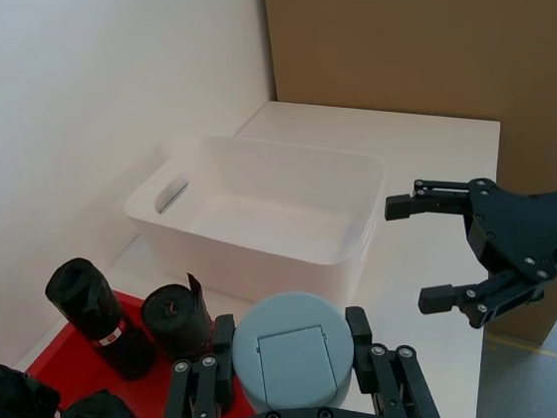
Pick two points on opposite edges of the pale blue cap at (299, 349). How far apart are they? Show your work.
Real span ≈ 5.1 cm
Endpoints: (232, 355), (353, 345)
Apparent span = √((353 - 232)² + (355 - 345)²) = 121 px
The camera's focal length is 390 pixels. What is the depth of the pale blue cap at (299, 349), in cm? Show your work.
Depth = focal length × real span / apparent span = 390 × 5.1 / 121 = 16.4 cm
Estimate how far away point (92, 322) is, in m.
0.347
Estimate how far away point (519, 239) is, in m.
0.237
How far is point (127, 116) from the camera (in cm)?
57.0
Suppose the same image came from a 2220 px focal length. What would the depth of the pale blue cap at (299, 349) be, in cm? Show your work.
Depth = focal length × real span / apparent span = 2220 × 5.1 / 121 = 93.6 cm
